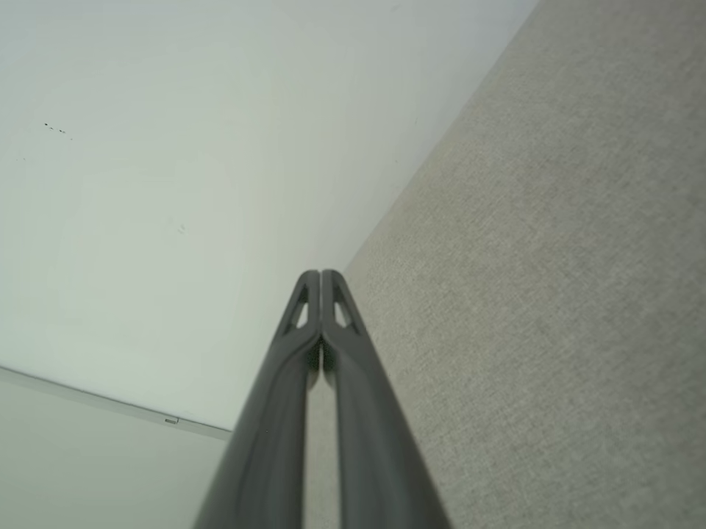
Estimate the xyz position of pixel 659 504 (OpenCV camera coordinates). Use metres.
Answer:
(0.106, 0.083, 0.129)

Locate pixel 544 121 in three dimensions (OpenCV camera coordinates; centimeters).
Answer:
(12.7, -9.6, 24.9)

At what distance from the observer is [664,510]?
12.7 centimetres

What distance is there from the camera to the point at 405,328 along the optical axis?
288mm

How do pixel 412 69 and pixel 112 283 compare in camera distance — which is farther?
pixel 112 283

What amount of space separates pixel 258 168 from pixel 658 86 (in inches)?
20.73

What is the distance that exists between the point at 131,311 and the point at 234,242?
315 millimetres

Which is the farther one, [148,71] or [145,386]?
[145,386]

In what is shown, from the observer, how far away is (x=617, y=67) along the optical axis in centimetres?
21.4

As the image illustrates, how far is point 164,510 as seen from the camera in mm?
883

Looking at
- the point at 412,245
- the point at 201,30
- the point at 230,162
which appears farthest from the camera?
the point at 230,162

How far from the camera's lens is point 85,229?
637 millimetres

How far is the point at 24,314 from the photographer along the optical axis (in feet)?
2.424

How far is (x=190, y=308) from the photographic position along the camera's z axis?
30.02 inches

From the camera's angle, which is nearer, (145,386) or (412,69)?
(412,69)

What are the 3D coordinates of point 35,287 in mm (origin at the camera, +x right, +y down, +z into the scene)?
(-689, 51, 701)

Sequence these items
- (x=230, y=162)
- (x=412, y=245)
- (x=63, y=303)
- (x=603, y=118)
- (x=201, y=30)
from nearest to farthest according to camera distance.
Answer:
(x=603, y=118)
(x=412, y=245)
(x=201, y=30)
(x=230, y=162)
(x=63, y=303)

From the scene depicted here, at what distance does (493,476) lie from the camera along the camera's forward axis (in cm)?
18.0

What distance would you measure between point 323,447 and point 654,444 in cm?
26.3

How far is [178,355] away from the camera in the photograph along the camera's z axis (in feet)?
2.765

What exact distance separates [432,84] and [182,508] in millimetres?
1150

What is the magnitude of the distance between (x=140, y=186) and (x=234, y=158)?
0.183 meters

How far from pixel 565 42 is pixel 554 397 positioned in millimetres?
249
